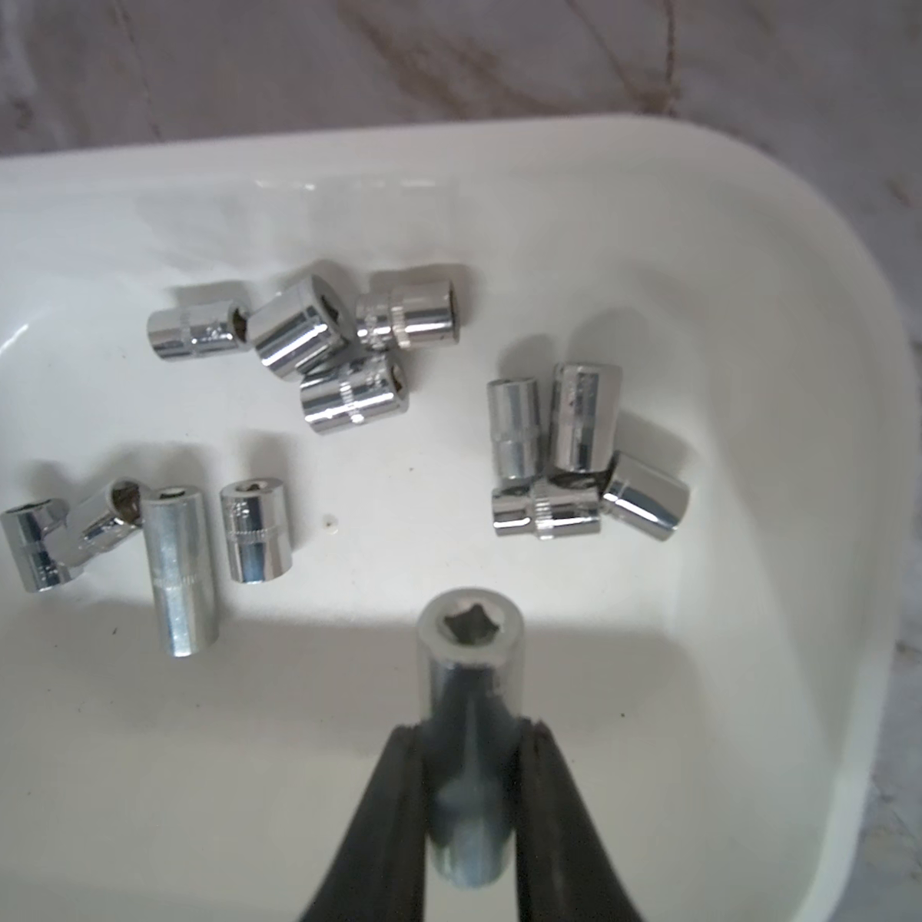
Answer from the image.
If a sonar at the camera pinged, whose echo would come back first, the long chrome socket at (471, 625) or the stubby socket at (409, 315)? Answer: the long chrome socket
Comparing closeness to the camera, which of these claims is accurate: the stubby socket at (409, 315) is nearer or the long chrome socket at (471, 625) is nearer? Answer: the long chrome socket is nearer
